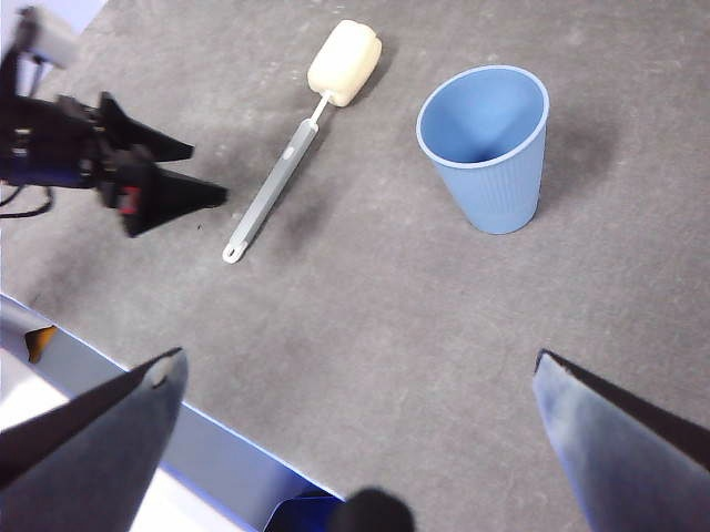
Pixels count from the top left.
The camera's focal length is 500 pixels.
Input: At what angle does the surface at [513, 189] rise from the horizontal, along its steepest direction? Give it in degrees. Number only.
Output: 84
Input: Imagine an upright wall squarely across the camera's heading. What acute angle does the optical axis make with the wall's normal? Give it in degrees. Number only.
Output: 56
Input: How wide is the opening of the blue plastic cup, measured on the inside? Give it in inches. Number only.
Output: 3.1
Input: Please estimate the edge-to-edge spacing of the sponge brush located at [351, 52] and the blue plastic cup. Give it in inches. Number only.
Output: 6.1
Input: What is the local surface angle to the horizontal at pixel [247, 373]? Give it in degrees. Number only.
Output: 0
